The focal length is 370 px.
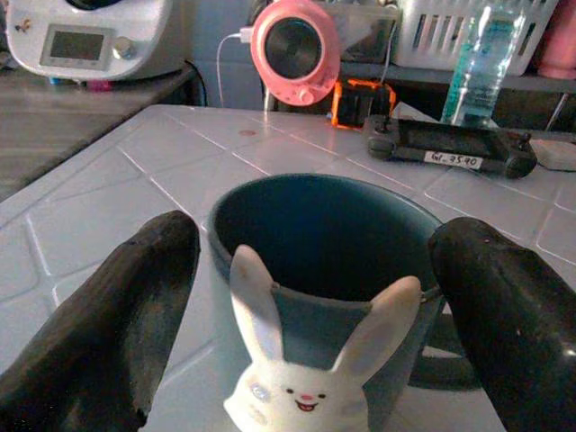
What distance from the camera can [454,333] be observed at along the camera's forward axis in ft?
0.316

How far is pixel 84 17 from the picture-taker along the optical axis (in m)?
0.634

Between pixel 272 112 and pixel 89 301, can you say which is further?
pixel 272 112

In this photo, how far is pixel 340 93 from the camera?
491 millimetres

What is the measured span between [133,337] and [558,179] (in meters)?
0.478

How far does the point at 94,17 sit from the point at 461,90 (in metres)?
0.612

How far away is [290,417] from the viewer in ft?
0.332

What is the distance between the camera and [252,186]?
0.139 meters

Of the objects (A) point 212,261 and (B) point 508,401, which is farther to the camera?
(A) point 212,261

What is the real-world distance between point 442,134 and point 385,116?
2.76 inches

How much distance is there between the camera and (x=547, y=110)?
74.0 centimetres

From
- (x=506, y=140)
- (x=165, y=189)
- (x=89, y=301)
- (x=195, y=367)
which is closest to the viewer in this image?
(x=89, y=301)

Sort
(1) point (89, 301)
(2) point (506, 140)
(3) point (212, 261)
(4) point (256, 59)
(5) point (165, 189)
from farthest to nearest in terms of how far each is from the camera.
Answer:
1. (4) point (256, 59)
2. (2) point (506, 140)
3. (5) point (165, 189)
4. (3) point (212, 261)
5. (1) point (89, 301)

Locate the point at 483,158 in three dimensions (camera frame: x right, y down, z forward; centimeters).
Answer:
(21.0, -5.4, 38.1)

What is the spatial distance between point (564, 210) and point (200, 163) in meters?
0.357

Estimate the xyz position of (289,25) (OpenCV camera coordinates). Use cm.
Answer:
(0.6, -25.2, 49.7)

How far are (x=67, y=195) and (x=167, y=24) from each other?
0.463 meters

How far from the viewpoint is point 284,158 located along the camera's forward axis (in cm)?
40.8

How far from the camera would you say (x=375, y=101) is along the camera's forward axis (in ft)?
1.604

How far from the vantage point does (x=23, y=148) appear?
1.254 ft

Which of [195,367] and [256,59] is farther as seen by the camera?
[256,59]

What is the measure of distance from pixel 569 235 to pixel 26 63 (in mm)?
795

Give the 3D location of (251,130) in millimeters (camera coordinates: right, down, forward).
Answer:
(-45, -107, 494)
